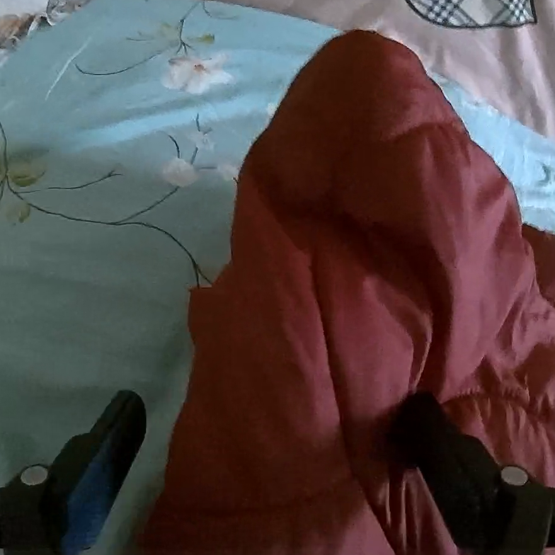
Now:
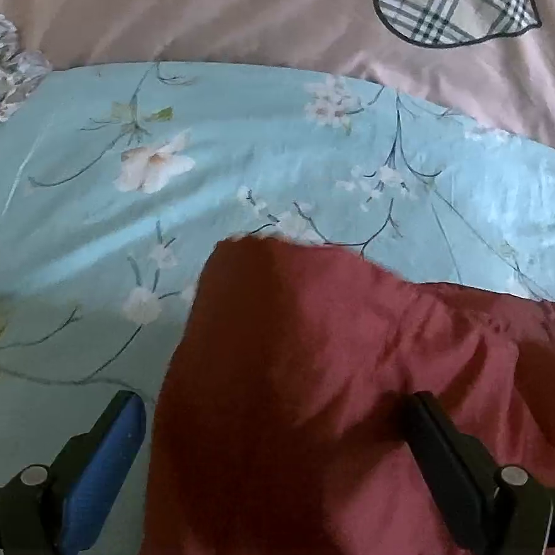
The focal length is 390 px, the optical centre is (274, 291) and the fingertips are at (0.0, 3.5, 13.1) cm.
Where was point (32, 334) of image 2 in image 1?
[69, 182]
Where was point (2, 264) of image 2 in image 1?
[43, 128]
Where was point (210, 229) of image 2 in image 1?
[242, 129]
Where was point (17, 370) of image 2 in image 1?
[49, 208]
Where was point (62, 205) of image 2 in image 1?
[107, 91]
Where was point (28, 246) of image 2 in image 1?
[70, 118]
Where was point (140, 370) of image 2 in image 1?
[176, 220]
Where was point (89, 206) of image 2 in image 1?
[132, 95]
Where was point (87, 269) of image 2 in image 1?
[129, 140]
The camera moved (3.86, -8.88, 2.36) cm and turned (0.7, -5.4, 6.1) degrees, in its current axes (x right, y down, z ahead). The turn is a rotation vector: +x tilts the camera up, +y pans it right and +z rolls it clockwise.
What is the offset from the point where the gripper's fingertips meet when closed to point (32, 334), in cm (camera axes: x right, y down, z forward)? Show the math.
Match in image 1: (69, 182)
Lens distortion: too large to triangulate
Estimated depth ≈ 23.1 cm
Right of the camera ≈ -16.7 cm
Down from the camera ≈ 3.0 cm
From the fingertips = (right, down, depth) - fingertips = (-16.7, 3.0, 23.1) - (0.0, 3.5, 13.1) = (-16.7, -0.5, 10.0) cm
Between the fingers? no
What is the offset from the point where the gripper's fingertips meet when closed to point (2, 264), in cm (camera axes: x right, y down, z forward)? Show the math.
Match in image 1: (43, 128)
Lens distortion: too large to triangulate
Estimated depth ≈ 25.1 cm
Right of the camera ≈ -21.2 cm
Down from the camera ≈ -2.1 cm
From the fingertips = (right, down, depth) - fingertips = (-21.2, -2.1, 25.1) - (0.0, 3.5, 13.1) = (-21.2, -5.6, 12.0) cm
Between the fingers? no
